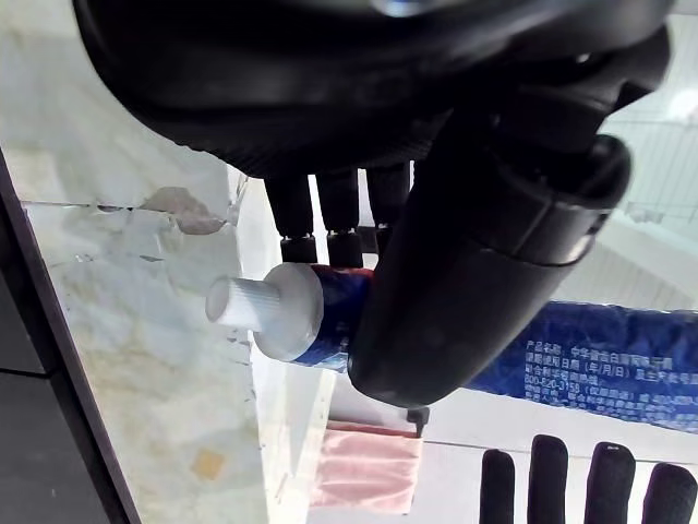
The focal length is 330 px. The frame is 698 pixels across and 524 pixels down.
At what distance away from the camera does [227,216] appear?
8.06 inches

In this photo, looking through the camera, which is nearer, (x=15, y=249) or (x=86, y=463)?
(x=15, y=249)

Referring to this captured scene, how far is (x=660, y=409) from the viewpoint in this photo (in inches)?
3.54

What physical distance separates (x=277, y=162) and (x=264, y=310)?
4.4 centimetres

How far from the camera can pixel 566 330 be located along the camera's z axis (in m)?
0.10

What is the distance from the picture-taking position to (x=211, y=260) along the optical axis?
0.22m

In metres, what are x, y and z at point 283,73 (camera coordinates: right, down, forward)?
(-0.011, -0.027, 0.045)

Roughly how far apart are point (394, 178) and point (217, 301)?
0.07 meters

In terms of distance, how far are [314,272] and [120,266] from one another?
18.6cm

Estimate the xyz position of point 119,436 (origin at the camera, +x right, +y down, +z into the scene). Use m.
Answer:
(-0.211, 0.138, 0.281)

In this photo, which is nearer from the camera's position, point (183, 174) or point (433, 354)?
point (433, 354)

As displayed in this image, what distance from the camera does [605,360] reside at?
9.3 centimetres

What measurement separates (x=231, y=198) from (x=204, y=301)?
0.08 meters

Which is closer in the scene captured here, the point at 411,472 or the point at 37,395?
the point at 37,395

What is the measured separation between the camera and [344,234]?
0.13m

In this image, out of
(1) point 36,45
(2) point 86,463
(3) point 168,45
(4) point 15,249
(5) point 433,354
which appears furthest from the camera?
(2) point 86,463

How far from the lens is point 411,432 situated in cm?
91.5

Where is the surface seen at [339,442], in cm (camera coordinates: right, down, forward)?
(-7.0, 46.7, 91.6)

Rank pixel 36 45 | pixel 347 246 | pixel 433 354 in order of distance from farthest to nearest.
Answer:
1. pixel 36 45
2. pixel 347 246
3. pixel 433 354

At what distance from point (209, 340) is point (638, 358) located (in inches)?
9.54

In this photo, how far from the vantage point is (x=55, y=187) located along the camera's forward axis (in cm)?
20.2

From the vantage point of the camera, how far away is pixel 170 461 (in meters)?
0.29

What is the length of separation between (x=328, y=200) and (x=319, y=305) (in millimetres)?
44
